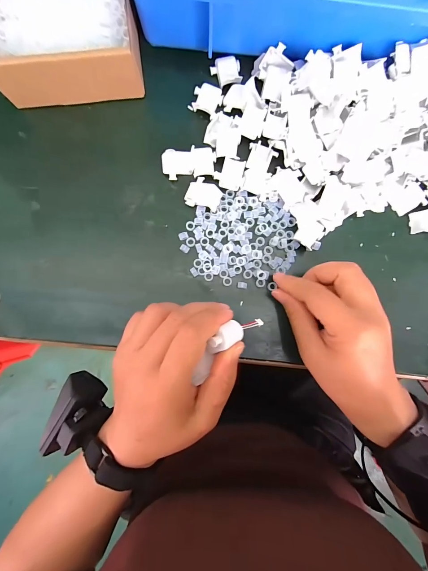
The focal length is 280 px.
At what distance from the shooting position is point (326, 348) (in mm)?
223

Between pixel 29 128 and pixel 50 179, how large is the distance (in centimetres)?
5.9

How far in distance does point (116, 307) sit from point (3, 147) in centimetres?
19.8

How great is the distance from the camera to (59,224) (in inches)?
10.69

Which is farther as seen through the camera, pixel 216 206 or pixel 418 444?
pixel 216 206

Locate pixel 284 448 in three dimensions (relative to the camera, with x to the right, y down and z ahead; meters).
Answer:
(0.084, 0.194, 0.328)

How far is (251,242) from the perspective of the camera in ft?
0.900

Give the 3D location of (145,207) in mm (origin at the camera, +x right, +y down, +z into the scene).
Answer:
(-69, -78, 277)

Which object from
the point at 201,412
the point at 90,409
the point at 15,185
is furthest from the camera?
the point at 15,185

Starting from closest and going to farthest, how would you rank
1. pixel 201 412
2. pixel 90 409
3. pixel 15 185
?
pixel 201 412 → pixel 90 409 → pixel 15 185

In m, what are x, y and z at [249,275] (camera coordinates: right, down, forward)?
(0.035, -0.010, 0.273)

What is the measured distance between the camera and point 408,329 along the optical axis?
277 millimetres

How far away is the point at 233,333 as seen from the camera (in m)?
0.202

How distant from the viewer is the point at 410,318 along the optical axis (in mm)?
279

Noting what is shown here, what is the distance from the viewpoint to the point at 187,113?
0.935ft

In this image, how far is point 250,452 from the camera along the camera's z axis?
335 millimetres

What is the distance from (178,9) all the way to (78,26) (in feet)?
0.303

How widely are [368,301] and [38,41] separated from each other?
36.2 centimetres

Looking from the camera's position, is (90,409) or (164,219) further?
(164,219)

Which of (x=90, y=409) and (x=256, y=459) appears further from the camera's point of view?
(x=256, y=459)

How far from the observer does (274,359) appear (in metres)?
0.272

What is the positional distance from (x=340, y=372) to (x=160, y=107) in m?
0.304

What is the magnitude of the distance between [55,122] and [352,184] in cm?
30.2
